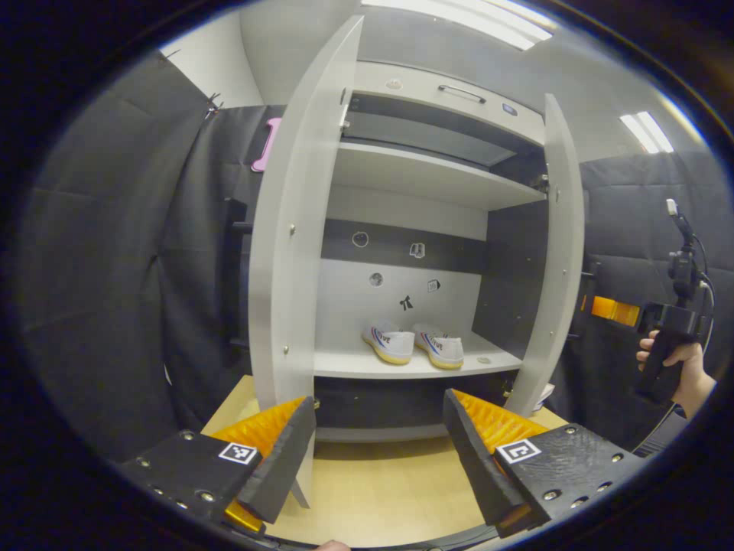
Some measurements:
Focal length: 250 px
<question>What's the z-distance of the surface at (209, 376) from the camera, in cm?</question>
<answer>It's about 79.3 cm away.</answer>
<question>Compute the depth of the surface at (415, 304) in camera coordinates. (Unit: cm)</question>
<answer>Looks like 71.9 cm.</answer>
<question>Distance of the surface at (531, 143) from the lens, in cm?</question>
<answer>Roughly 42.3 cm from the viewpoint.</answer>
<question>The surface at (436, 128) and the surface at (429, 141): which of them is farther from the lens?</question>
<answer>The more distant is the surface at (429, 141).</answer>
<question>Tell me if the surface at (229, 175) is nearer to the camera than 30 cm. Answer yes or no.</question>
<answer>no</answer>
